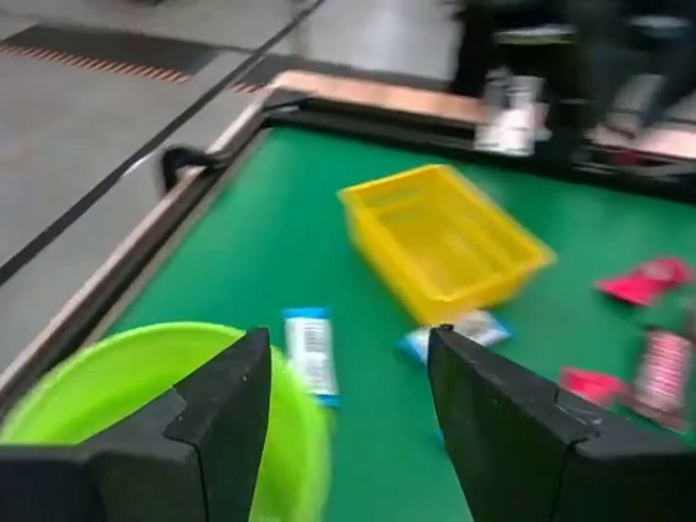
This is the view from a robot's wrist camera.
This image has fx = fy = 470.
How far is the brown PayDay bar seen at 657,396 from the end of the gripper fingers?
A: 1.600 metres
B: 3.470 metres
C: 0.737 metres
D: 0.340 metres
D
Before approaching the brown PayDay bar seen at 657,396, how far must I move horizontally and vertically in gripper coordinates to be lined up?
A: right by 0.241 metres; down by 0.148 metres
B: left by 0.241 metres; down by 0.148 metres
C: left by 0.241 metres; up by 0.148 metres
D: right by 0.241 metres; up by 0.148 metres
A
